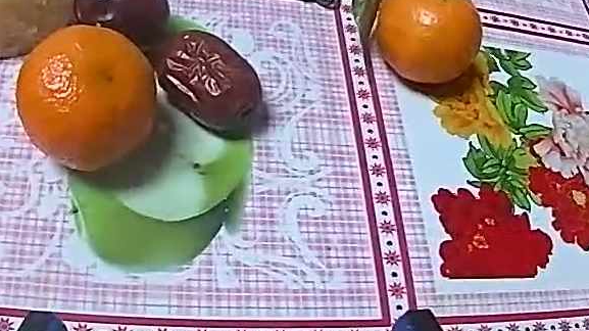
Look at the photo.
If things can only be pushed rightward in the camera's view, which of the wrinkled date or the orange at (87, 97) should be pushed to widen the gap between them?
Answer: The wrinkled date
After a vertical flip of this frame, where would the orange at (87, 97) appear: right or left?
Answer: Left
